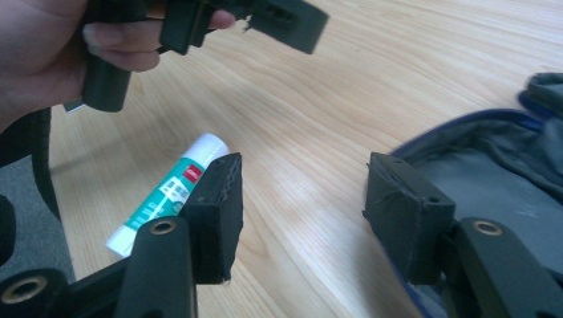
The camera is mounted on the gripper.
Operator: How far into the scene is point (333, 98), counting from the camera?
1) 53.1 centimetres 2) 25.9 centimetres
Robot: 2)
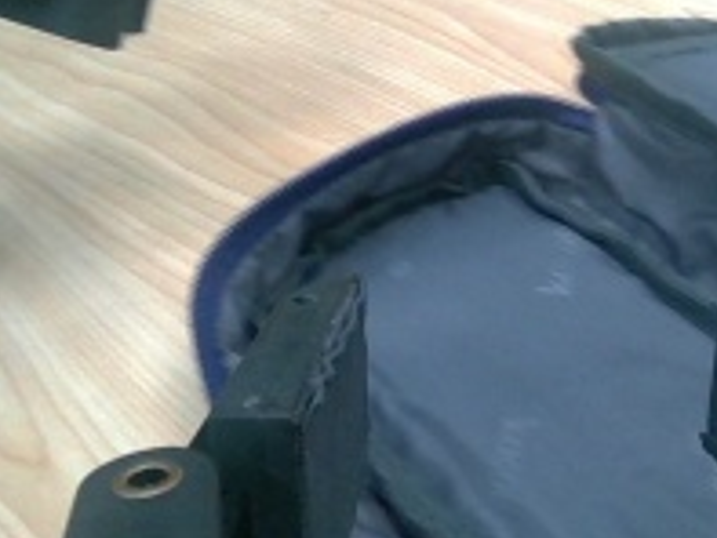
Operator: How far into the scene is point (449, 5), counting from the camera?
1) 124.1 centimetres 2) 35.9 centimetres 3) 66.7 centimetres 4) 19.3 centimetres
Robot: 2)
